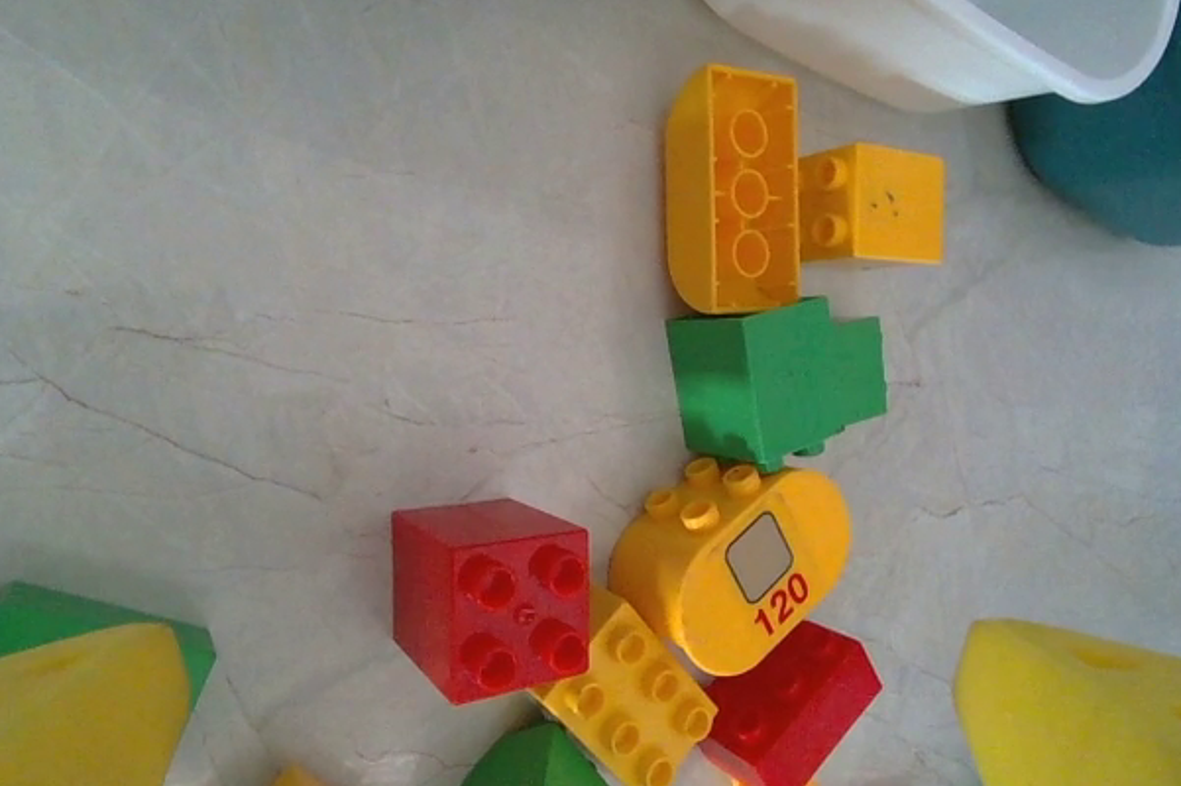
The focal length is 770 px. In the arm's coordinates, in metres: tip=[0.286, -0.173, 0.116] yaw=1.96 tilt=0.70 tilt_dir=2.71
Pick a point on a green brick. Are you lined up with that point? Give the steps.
Green brick: at (777, 380)
Where the gripper would land if lowered straight down: (339, 527)
Gap right in the image ≈ 0.103 m
Gap up in the image ≈ 0.032 m
Image right, in the arm's axes = (cos(yaw), sin(yaw)) = (cos(1.96), sin(1.96)) = (-0.379, 0.925)
Image up, in the arm's axes = (-sin(yaw), cos(yaw)) = (-0.925, -0.379)
Move = gap right * image right + gap up * image up = 0.103 * (-0.379, 0.925) + 0.032 * (-0.925, -0.379) = (-0.069, 0.083) m
Target = tip + move = (0.286, -0.173) + (-0.069, 0.083) = (0.217, -0.090) m
Length of the move = sqrt((-0.069)^2 + 0.083^2) = 0.108 m
Lined up (within 0.02 m)? 0.108 >= 0.02, so no
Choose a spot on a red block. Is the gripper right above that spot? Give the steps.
Red block: at (492, 600)
Where the gripper would land if lowered straight down: (339, 527)
Gap right in the image ≈ 0.019 m
Gap up in the image ≈ -0.010 m
Image right, in the arm's axes = (cos(yaw), sin(yaw)) = (cos(1.96), sin(1.96)) = (-0.379, 0.925)
Image up, in the arm's axes = (-sin(yaw), cos(yaw)) = (-0.925, -0.379)
Move = gap right * image right + gap up * image up = 0.019 * (-0.379, 0.925) + (-0.010) * (-0.925, -0.379) = (0.002, 0.021) m
Target = tip + move = (0.286, -0.173) + (0.002, 0.021) = (0.288, -0.152) m
Length of the move = sqrt(0.002^2 + 0.021^2) = 0.021 m
Lined up (within 0.02 m)? 0.021 >= 0.02, so no
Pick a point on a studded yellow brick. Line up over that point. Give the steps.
Studded yellow brick: at (637, 708)
Where the gripper would land if lowered straight down: (339, 527)
Gap right in the image ≈ 0.069 m
Gap up in the image ≈ -0.050 m
Image right, in the arm's axes = (cos(yaw), sin(yaw)) = (cos(1.96), sin(1.96)) = (-0.379, 0.925)
Image up, in the arm's axes = (-sin(yaw), cos(yaw)) = (-0.925, -0.379)
Move = gap right * image right + gap up * image up = 0.069 * (-0.379, 0.925) + (-0.050) * (-0.925, -0.379) = (0.020, 0.083) m
Target = tip + move = (0.286, -0.173) + (0.020, 0.083) = (0.306, -0.090) m
Length of the move = sqrt(0.020^2 + 0.083^2) = 0.085 m
Lined up already (within 0.02 m)? 0.085 >= 0.02, so no
